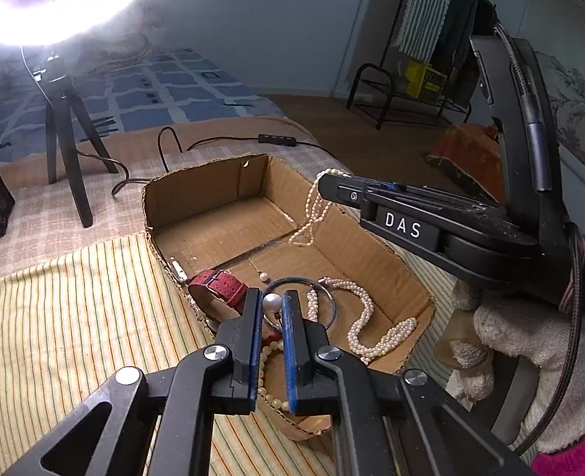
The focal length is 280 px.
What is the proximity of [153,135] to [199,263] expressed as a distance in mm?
303

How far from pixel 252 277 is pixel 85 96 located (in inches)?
28.94

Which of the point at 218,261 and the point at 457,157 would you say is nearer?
the point at 218,261

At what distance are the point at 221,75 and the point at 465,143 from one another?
4.206 feet

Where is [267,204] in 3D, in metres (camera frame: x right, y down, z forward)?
(-0.032, -0.042, 0.353)

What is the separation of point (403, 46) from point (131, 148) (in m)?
1.80

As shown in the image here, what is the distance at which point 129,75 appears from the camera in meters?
0.71

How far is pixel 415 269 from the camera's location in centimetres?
34.1

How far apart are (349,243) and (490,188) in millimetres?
1426

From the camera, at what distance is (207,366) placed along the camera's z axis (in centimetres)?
7.2

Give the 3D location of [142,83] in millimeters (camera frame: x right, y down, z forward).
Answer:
(-441, -461, 665)

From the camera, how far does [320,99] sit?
1875 millimetres

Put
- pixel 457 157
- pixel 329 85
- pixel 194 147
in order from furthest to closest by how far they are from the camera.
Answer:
1. pixel 329 85
2. pixel 457 157
3. pixel 194 147

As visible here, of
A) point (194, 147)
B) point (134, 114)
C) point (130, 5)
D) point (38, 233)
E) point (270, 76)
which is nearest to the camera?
point (38, 233)

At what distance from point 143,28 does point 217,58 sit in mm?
749

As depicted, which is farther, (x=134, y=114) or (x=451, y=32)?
(x=451, y=32)

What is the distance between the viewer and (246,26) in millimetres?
1286

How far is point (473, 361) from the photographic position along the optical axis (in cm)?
11.3

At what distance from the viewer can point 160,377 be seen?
7.1 centimetres

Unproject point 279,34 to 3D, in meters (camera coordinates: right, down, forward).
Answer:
(-0.054, -1.256, 1.422)

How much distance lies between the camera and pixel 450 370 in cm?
24.9

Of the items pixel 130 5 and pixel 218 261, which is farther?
pixel 130 5

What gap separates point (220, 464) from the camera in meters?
0.15
